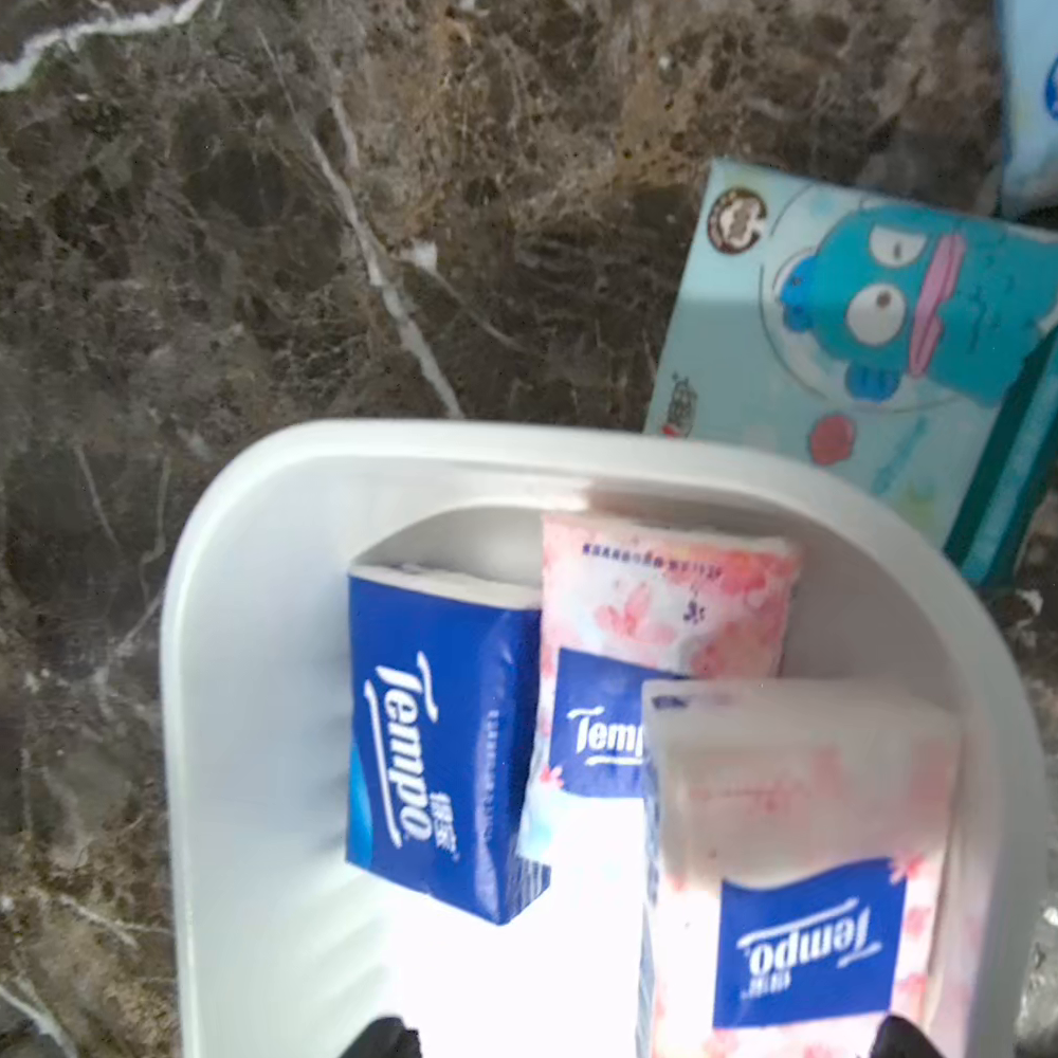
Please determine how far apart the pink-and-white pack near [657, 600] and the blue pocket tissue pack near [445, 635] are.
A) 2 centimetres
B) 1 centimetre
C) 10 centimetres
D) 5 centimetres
D
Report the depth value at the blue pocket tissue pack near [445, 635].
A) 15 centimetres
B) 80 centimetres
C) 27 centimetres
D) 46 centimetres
A
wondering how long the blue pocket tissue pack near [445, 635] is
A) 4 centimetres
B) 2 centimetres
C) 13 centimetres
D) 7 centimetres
D
